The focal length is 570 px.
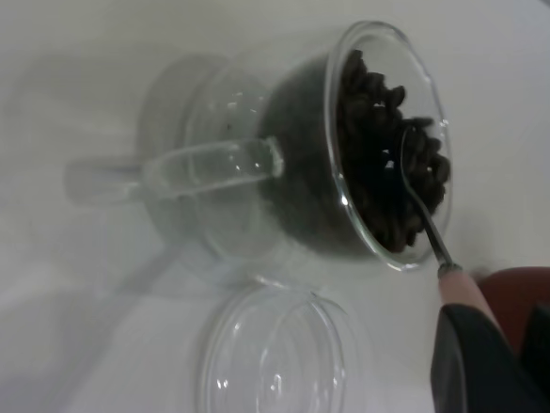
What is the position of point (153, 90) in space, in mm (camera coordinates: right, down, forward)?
(-49, -47, 234)

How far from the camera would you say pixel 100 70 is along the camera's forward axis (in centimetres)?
21.7

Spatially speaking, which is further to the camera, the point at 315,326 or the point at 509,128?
the point at 509,128

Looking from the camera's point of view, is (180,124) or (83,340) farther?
(180,124)

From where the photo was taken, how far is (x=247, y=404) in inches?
9.74

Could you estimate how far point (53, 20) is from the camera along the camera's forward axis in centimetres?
20.5

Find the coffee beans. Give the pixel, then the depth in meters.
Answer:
(386, 172), 0.212 meters

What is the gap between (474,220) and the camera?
1.501 ft

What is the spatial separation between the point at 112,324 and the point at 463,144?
345 millimetres

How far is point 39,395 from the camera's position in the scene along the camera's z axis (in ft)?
0.596

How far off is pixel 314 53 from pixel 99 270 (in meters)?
0.182

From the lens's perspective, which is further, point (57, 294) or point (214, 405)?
point (214, 405)

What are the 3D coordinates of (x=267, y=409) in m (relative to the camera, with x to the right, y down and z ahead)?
(-0.003, 0.091, 0.256)

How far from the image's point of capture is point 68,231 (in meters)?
0.197

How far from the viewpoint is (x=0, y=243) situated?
0.180 metres

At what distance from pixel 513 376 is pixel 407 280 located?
0.273 m

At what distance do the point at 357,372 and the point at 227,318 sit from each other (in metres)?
0.102

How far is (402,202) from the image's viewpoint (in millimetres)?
214
